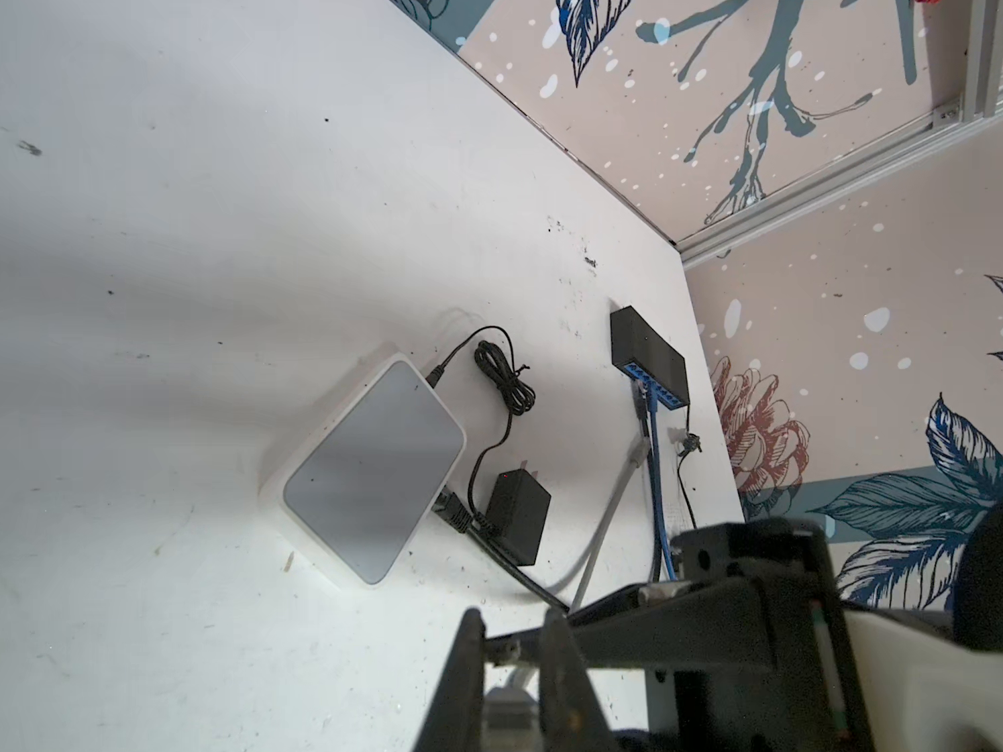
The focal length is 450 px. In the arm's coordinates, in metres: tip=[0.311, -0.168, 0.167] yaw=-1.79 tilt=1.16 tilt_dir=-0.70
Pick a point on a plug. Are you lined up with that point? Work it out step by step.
Plug: at (508, 708)
Spot straight below the gripper: (231, 631)
Gap right in the picture ≈ -0.013 m, ignoring height (the point only appears right of the landing spot because of the viewpoint)
Gap up in the picture ≈ -0.010 m
Picture right, in the arm's axes = (cos(yaw), sin(yaw)) = (cos(-1.79), sin(-1.79)) = (-0.217, -0.976)
Picture up, in the arm's axes = (-sin(yaw), cos(yaw)) = (0.976, -0.217)
Move = gap right * picture right + gap up * picture up = -0.013 * (-0.217, -0.976) + (-0.010) * (0.976, -0.217) = (-0.007, 0.015) m
Target = tip + move = (0.311, -0.168) + (-0.007, 0.015) = (0.304, -0.153) m
Distance to move = sqrt((-0.007)^2 + 0.015^2) = 0.017 m
Lined up (within 0.02 m)? 0.017 < 0.02, so yes
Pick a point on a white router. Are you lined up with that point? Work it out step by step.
White router: at (370, 471)
Spot straight below the gripper: (231, 631)
Gap right in the picture ≈ 0.040 m
Gap up in the picture ≈ 0.066 m
Picture right, in the arm's axes = (cos(yaw), sin(yaw)) = (cos(-1.79), sin(-1.79)) = (-0.217, -0.976)
Picture up, in the arm's axes = (-sin(yaw), cos(yaw)) = (0.976, -0.217)
Move = gap right * picture right + gap up * picture up = 0.040 * (-0.217, -0.976) + 0.066 * (0.976, -0.217) = (0.056, -0.053) m
Target = tip + move = (0.311, -0.168) + (0.056, -0.053) = (0.367, -0.221) m
Distance to move = sqrt(0.056^2 + (-0.053)^2) = 0.077 m
Lined up (within 0.02 m)? 0.077 >= 0.02, so no
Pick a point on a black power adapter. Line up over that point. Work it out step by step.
Black power adapter: at (520, 517)
Spot straight below the gripper: (231, 631)
Gap right in the picture ≈ 0.150 m
Gap up in the picture ≈ 0.059 m
Picture right, in the arm's axes = (cos(yaw), sin(yaw)) = (cos(-1.79), sin(-1.79)) = (-0.217, -0.976)
Picture up, in the arm's axes = (-sin(yaw), cos(yaw)) = (0.976, -0.217)
Move = gap right * picture right + gap up * picture up = 0.150 * (-0.217, -0.976) + 0.059 * (0.976, -0.217) = (0.025, -0.159) m
Target = tip + move = (0.311, -0.168) + (0.025, -0.159) = (0.336, -0.327) m
Distance to move = sqrt(0.025^2 + (-0.159)^2) = 0.161 m
Lined up before moving (within 0.02 m)? 0.161 >= 0.02, so no
